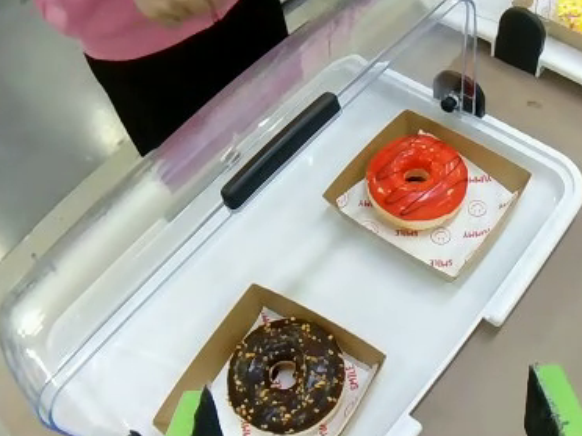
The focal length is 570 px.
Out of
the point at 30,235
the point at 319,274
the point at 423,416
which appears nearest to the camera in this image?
the point at 423,416

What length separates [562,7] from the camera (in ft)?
1.92

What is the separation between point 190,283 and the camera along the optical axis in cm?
51.5

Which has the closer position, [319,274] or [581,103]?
[319,274]

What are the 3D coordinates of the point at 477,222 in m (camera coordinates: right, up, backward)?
(0.165, -0.004, -0.484)

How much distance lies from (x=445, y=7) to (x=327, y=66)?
0.11 metres

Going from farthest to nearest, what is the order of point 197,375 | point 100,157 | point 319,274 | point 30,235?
1. point 100,157
2. point 30,235
3. point 319,274
4. point 197,375

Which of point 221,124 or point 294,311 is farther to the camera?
point 294,311

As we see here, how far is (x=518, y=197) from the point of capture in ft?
1.55

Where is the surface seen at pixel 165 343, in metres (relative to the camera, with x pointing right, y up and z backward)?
(-0.113, -0.110, -0.487)

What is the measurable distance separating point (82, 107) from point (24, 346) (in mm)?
1997

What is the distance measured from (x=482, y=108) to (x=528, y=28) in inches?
4.67

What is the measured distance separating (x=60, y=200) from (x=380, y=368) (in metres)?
1.70

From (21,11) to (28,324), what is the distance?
2.91 m

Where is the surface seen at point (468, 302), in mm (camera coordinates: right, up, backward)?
(145, -70, -446)

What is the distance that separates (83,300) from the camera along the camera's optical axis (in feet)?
1.05

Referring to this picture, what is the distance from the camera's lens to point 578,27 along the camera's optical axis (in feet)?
1.86

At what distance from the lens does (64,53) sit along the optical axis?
92.29 inches

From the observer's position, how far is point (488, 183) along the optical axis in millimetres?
498

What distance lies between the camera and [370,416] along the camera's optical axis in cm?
41.6

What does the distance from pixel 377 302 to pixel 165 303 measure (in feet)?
0.64

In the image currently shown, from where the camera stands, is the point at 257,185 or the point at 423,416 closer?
the point at 257,185

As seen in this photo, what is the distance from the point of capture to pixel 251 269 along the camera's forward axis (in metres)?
0.51
